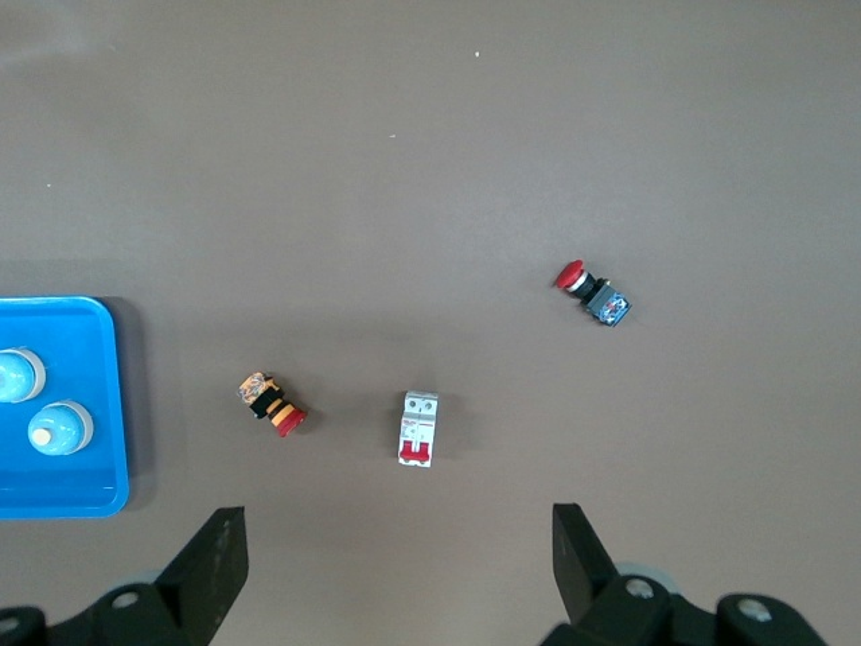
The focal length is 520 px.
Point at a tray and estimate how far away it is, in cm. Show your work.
Location: (67, 330)
Edge pixels: (64, 296), (64, 517)
Span in the image = 517 - 296 = 221 px
Physical span ≈ 26.4 cm
Distance = focal length · physical span / span in the image = 520 · 26.4 / 221 = 62.1 cm
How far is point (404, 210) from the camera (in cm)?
59.0
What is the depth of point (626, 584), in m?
0.106
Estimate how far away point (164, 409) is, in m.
0.625
